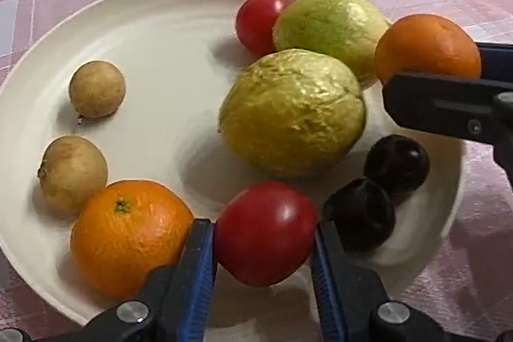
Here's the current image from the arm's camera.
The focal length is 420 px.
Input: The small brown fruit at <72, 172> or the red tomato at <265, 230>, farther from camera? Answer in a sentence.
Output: Of the two, the small brown fruit at <72, 172> and the red tomato at <265, 230>, the farther is the small brown fruit.
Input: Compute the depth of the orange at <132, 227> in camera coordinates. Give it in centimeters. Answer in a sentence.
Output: The orange at <132, 227> lies at roughly 12.8 cm from the camera.
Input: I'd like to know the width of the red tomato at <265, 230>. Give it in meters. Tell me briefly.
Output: The red tomato at <265, 230> measures 0.029 m across.
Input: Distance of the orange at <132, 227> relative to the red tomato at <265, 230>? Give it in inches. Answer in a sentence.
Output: The direct distance between the red tomato at <265, 230> and the orange at <132, 227> works out to 1.7 in.
